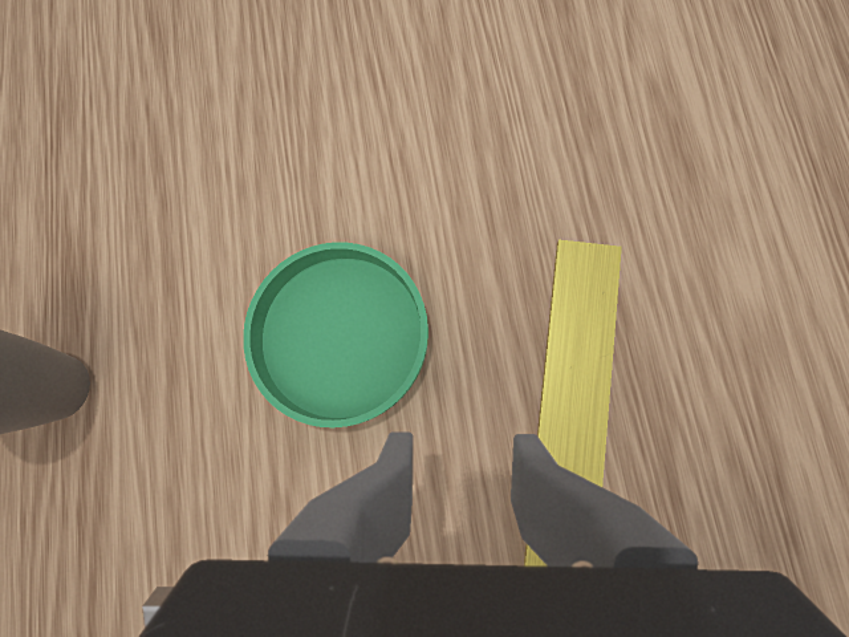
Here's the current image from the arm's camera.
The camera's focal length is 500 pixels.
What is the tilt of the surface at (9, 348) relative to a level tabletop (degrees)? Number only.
85
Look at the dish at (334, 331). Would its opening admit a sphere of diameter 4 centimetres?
Yes
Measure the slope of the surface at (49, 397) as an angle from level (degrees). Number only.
81
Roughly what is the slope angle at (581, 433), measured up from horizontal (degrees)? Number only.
0
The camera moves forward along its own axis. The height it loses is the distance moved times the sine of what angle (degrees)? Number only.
79
